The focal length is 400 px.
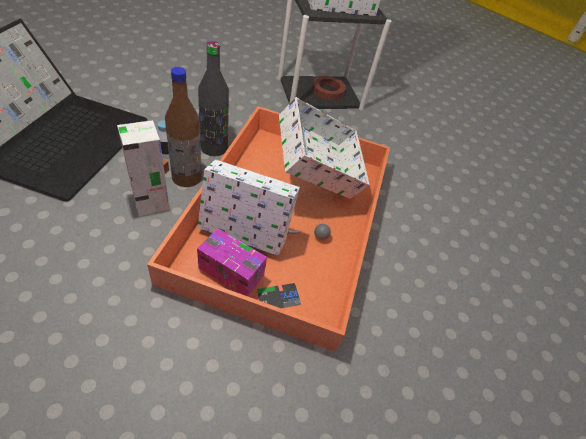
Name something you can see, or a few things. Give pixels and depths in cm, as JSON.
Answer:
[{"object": "ball", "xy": [322, 231], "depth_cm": 94.0}, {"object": "laptop", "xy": [50, 121], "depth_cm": 108.9}, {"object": "box", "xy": [144, 166], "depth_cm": 83.8}, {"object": "card", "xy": [280, 295], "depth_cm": 85.2}]

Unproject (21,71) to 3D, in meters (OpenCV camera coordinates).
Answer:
(-0.708, -0.387, 1.043)

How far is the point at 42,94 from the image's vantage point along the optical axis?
1.093 m

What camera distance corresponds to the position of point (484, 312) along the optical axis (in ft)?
2.963

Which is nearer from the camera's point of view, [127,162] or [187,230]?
[127,162]

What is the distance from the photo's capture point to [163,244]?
0.809 metres

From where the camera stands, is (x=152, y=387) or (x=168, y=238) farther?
(x=168, y=238)

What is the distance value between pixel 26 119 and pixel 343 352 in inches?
39.10

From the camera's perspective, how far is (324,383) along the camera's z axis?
750 millimetres

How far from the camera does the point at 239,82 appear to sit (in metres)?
1.370

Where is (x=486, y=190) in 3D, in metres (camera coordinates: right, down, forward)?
(0.571, -0.086, 1.183)

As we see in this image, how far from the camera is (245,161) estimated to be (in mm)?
1112

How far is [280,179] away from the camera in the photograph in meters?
1.084

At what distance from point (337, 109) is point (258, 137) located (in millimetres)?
323

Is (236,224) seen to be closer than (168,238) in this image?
No

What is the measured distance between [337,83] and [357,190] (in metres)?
0.578

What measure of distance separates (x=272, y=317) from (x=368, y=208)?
0.434 meters

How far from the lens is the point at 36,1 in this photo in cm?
153.4
